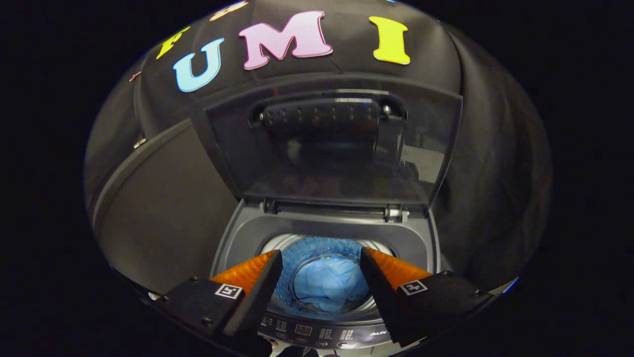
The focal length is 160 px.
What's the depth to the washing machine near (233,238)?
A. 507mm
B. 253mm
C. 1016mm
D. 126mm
B.
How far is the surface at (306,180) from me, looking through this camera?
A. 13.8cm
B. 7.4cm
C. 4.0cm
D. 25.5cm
D.
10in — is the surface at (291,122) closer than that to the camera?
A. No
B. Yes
B.
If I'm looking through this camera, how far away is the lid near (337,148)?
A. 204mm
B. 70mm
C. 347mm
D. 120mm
A.
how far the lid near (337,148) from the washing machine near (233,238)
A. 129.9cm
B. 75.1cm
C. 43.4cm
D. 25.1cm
D.
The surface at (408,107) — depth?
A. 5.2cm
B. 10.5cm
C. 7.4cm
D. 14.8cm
D.
